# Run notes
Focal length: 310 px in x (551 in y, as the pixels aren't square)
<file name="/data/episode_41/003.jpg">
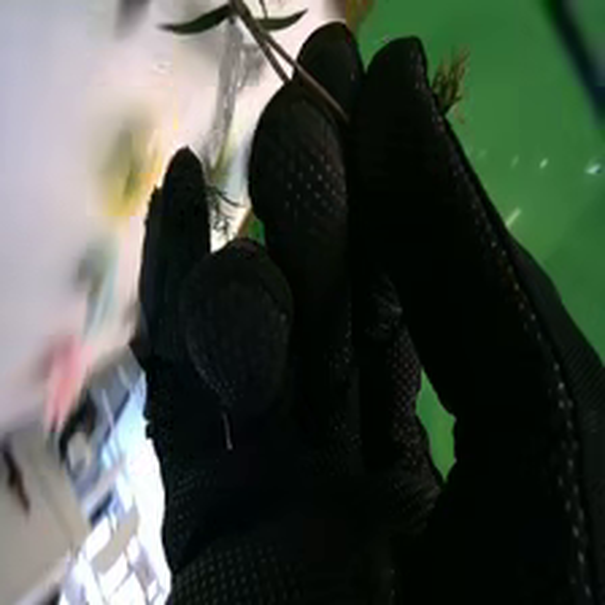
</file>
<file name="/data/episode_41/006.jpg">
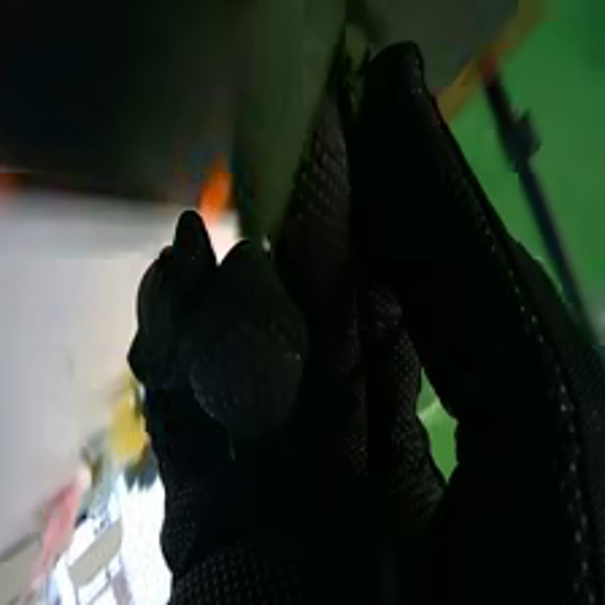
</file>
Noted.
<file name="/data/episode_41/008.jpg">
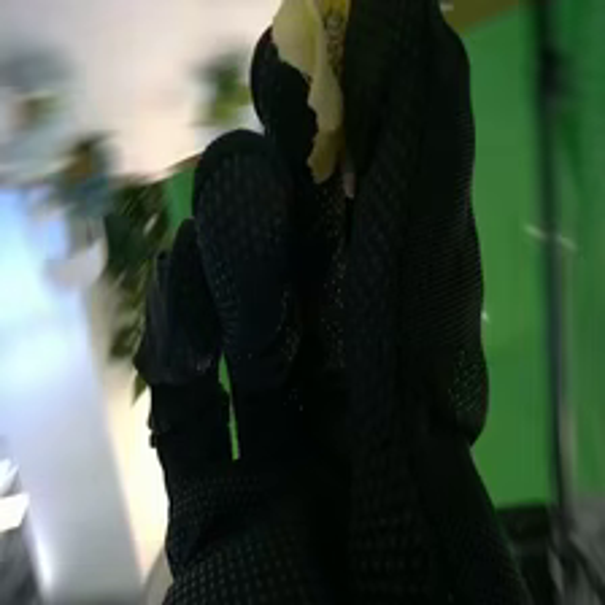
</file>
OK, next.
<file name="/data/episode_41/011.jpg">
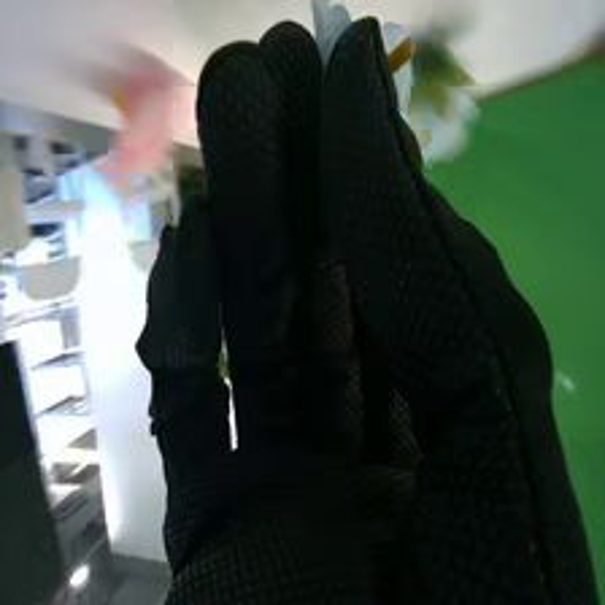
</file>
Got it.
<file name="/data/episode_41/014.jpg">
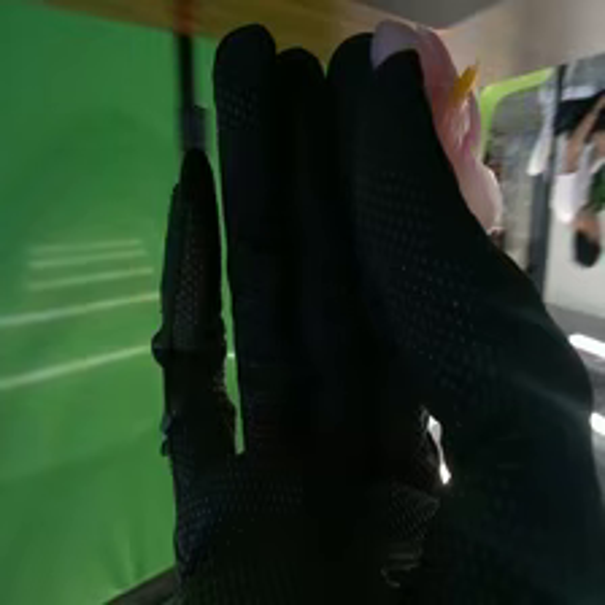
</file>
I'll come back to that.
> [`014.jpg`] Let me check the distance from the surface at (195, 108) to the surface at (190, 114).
0.7cm
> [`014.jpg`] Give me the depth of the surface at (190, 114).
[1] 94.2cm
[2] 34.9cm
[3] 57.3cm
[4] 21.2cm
2
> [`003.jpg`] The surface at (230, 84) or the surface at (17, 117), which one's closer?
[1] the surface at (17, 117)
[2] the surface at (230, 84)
1
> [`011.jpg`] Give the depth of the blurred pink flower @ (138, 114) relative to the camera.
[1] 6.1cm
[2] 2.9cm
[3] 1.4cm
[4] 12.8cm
4
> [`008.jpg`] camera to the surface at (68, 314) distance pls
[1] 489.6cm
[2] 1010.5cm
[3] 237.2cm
3
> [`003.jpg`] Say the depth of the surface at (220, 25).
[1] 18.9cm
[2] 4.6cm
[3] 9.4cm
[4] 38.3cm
1
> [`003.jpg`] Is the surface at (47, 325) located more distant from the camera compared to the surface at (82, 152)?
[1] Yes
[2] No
1
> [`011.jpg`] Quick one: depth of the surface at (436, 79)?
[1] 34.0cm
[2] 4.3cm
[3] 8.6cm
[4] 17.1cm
4
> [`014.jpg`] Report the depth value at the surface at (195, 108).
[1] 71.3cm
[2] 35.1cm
2
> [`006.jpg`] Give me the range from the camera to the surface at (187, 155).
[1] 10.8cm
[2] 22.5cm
1
